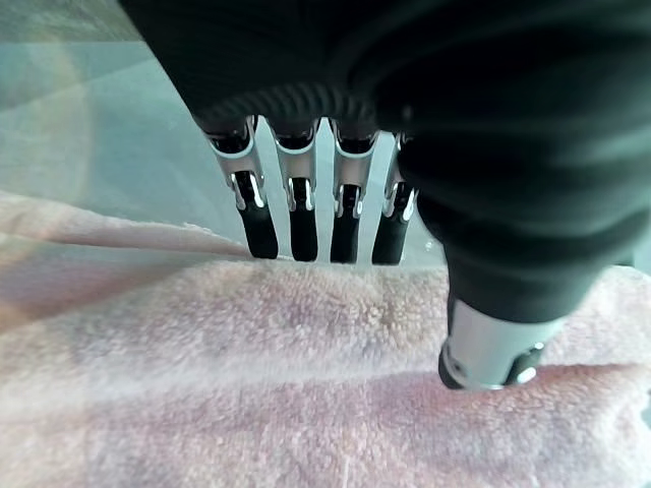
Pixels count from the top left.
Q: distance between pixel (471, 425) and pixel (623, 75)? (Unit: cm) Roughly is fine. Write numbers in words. ten centimetres
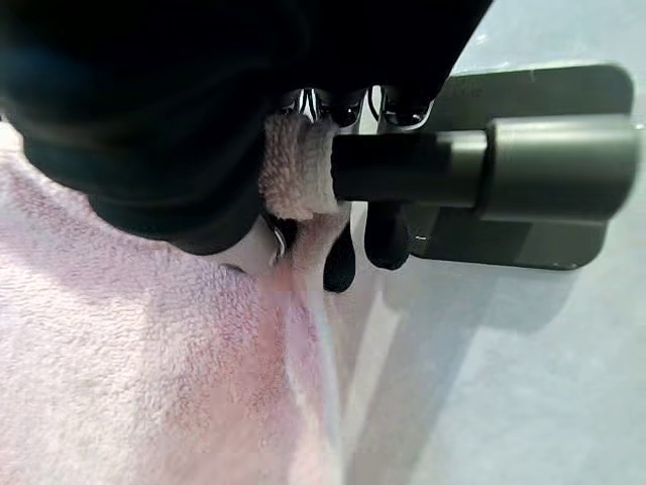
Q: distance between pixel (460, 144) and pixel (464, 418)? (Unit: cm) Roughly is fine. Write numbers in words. seventeen centimetres
